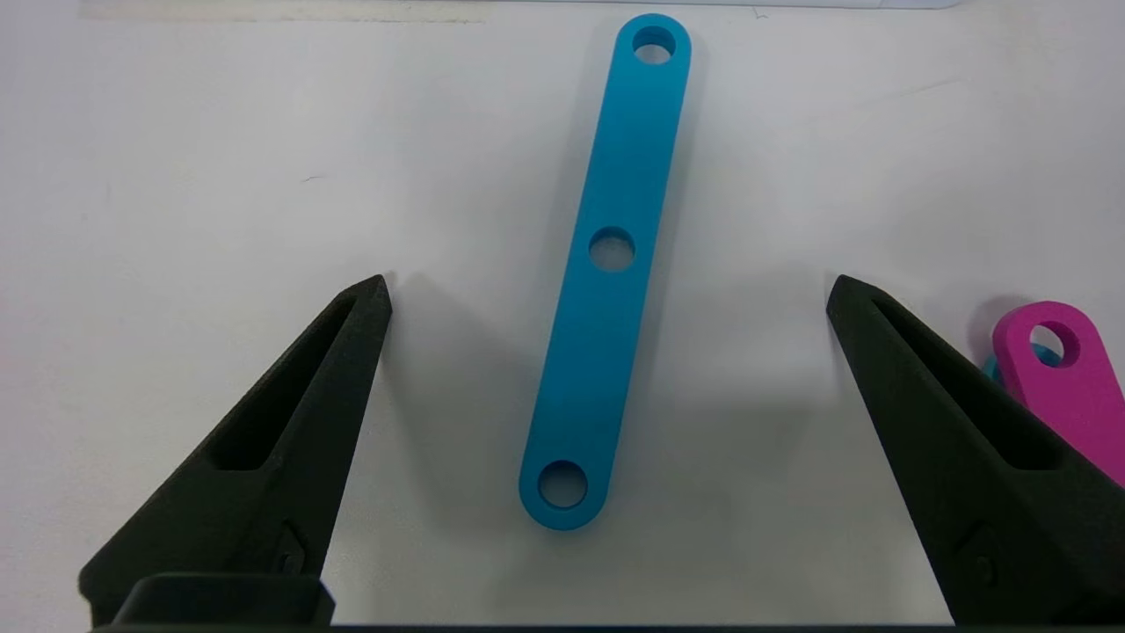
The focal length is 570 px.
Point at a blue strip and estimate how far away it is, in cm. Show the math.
Location: (584, 388)
Opposite edges: (567, 263), (648, 280)
Apparent span = √((648 - 567)² + (280 - 263)²) = 83 px
Real span ≈ 1.8 cm
Distance = focal length · real span / apparent span = 570 · 1.8 / 83 = 12.4 cm
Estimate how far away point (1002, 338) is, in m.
0.12
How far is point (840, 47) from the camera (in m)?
0.15
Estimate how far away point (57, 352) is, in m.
0.13
